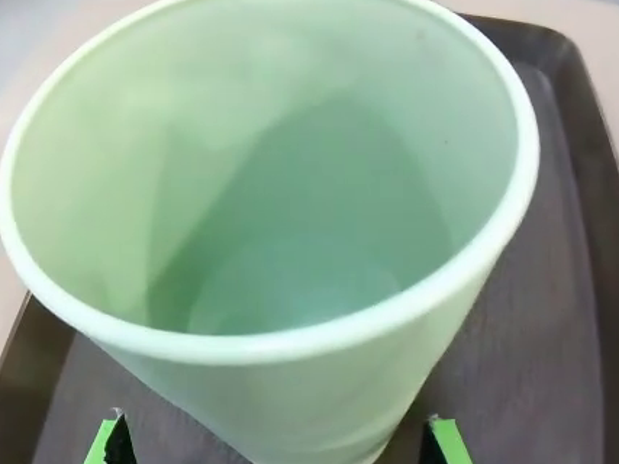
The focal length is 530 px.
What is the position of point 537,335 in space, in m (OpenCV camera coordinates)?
(0.101, 0.044, 0.215)

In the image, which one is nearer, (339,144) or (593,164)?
(339,144)

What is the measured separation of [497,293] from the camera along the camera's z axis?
229 mm

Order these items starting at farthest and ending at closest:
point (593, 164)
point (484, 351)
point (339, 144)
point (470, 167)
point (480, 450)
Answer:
point (593, 164) > point (484, 351) > point (480, 450) > point (339, 144) > point (470, 167)

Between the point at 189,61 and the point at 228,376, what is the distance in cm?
7.0

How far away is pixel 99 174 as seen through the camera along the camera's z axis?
0.318ft

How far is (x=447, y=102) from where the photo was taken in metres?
0.096

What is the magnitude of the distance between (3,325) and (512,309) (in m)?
0.256

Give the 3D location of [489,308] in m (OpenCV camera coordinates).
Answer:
(0.081, 0.033, 0.225)

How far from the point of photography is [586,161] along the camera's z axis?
268 mm

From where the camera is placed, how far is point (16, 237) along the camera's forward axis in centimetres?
6.5

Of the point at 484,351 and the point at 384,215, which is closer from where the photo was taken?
the point at 384,215

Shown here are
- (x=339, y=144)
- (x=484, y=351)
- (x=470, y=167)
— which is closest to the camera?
(x=470, y=167)

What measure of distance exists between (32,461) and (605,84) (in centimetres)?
40.6

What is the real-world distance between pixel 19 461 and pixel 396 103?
0.699 feet

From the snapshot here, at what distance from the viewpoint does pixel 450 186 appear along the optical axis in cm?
10.5

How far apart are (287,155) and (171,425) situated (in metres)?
0.138

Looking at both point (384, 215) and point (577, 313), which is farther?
point (577, 313)

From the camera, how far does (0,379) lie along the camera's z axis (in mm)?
200

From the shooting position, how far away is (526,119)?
2.90 inches

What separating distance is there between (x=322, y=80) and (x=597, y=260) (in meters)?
0.190

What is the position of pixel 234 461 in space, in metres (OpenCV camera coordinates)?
(-0.030, 0.092, 0.195)

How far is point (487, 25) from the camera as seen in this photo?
0.328m
